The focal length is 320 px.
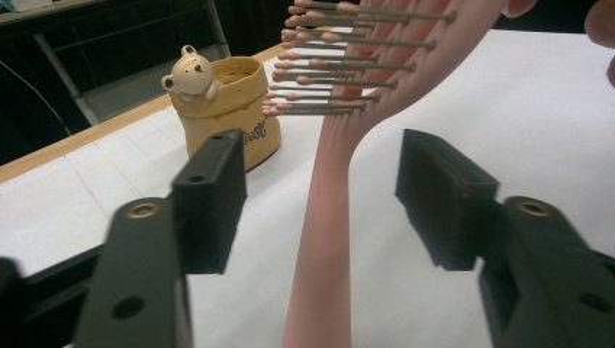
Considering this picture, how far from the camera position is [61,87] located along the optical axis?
131.3 centimetres

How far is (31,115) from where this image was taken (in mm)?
1277

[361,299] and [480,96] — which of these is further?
[480,96]

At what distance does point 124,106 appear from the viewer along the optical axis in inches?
60.63

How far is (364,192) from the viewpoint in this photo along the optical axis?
0.231 m

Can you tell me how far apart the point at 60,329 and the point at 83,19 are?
1.139 metres

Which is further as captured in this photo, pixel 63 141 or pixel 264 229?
pixel 63 141

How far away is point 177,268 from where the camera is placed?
60 mm

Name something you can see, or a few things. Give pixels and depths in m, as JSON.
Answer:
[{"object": "bear pot", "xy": [232, 109], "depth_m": 0.233}]

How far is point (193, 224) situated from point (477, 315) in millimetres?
146

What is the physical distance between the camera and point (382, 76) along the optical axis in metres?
0.081

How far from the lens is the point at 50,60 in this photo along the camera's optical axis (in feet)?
4.123

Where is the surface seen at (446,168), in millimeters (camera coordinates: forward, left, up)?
(82, -37, 1)

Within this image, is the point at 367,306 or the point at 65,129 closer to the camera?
the point at 367,306

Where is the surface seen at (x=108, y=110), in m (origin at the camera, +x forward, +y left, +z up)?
(1.489, 0.949, 0.301)

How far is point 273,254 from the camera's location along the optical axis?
0.199m

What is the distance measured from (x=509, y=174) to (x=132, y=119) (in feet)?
1.453

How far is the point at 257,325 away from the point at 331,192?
0.350 feet
